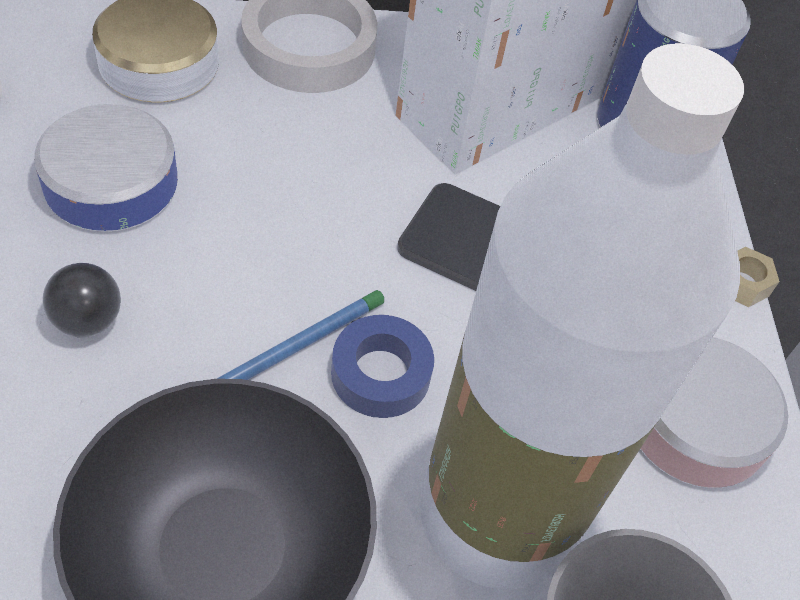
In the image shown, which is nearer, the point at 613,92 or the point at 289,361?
the point at 289,361

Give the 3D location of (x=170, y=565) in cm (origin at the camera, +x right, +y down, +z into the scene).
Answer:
(-11.6, 13.4, 49.8)

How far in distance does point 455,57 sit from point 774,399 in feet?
0.912

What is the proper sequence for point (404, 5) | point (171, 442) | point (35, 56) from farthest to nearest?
1. point (404, 5)
2. point (35, 56)
3. point (171, 442)

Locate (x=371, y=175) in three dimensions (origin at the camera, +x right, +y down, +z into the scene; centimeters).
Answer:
(-1.9, -8.5, 66.9)

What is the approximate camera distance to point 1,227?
2.014 feet

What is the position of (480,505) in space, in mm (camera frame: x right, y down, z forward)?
(36, 93, 445)

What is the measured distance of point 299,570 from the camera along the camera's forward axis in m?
0.501

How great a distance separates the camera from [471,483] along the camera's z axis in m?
0.438

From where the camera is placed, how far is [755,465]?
53.8 centimetres

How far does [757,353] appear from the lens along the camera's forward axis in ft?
2.015

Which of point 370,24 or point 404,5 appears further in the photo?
point 404,5

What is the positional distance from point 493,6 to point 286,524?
1.021 feet

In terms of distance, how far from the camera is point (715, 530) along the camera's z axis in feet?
1.779

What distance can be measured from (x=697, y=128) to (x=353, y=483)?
28.5 cm

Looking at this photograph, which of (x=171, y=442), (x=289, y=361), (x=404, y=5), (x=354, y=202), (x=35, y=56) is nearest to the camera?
(x=171, y=442)

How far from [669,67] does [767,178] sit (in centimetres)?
188.9

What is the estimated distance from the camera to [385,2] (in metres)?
1.157

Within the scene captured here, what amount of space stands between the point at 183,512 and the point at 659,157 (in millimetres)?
331

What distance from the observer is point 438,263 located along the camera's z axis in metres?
0.620

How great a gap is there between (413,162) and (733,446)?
28.5cm

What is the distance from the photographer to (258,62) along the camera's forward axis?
0.704m
